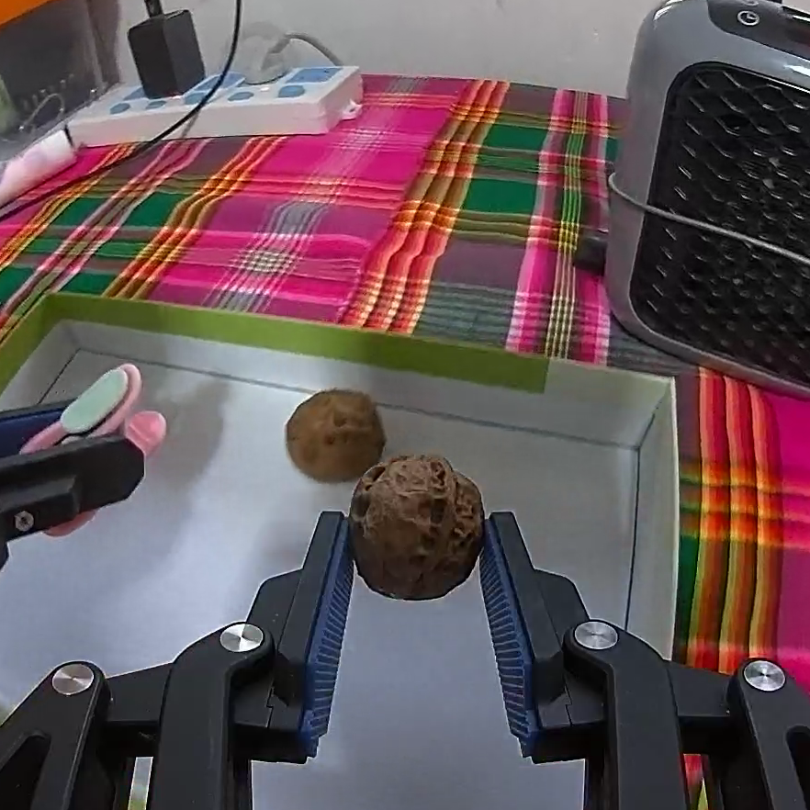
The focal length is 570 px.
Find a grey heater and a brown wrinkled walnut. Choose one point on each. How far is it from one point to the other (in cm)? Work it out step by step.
Grey heater: pixel (789, 163), depth ≈ 12.4 cm
Brown wrinkled walnut: pixel (416, 515), depth ≈ 10.7 cm
Difference across the image ≈ 13.8 cm
Depth difference = 12.4 - 10.7 = 1.7 cm
Total distance = sqrt(difference across the image^2 + depth difference^2) = sqrt(13.8^2 + 1.7^2) = 13.9 cm
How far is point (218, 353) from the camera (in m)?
0.198
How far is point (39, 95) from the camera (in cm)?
43.3
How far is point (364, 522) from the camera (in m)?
0.111
